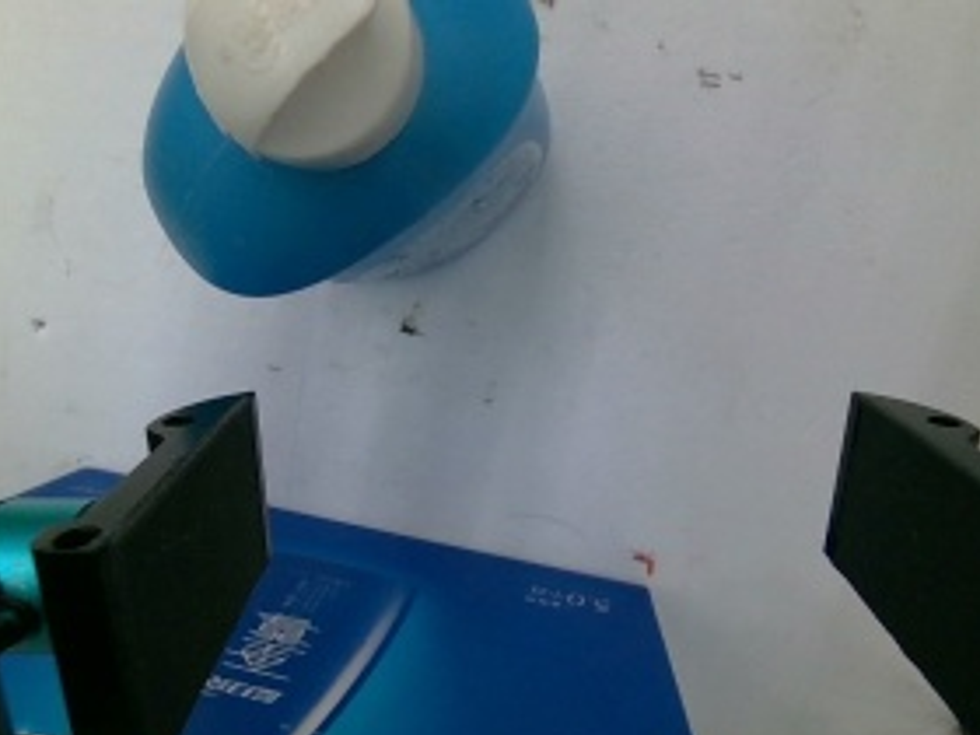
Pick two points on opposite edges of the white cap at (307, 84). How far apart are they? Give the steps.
Actual size ~ 3.1 cm
Edge pixels: (197, 84), (418, 84)
Apparent size = 418 - 197 = 221 px
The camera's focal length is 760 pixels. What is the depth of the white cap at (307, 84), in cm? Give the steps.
Depth = focal length * actual size / apparent size = 760 * 3.1 / 221 = 10.7 cm
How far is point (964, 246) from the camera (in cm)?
28.2
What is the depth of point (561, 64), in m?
0.279
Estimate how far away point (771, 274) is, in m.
0.289
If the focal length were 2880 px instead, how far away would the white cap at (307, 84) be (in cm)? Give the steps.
Depth = focal length * actual size / apparent size = 2880 * 3.1 / 221 = 40.4 cm
